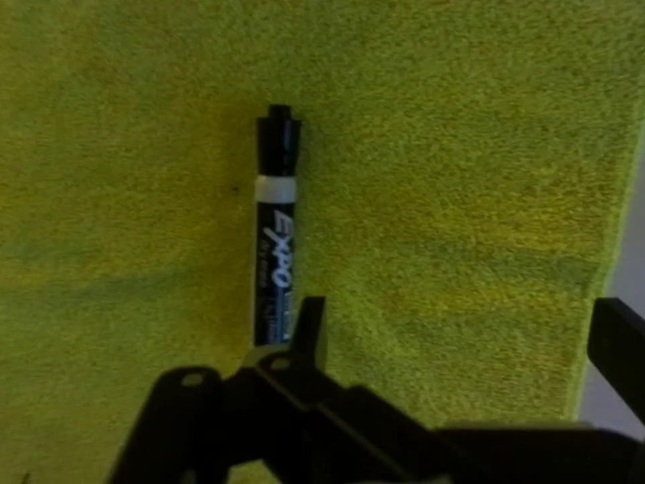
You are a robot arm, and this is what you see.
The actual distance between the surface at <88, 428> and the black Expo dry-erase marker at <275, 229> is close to 17.8 centimeters.
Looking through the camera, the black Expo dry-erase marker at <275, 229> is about 21.3 centimeters away.
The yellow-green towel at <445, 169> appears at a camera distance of 20.2 centimeters.
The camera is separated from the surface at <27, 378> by 29.7 centimeters.
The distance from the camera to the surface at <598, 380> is 20.3 centimeters.
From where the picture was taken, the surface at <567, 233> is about 19.3 centimeters away.
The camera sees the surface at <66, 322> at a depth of 27.9 centimeters.
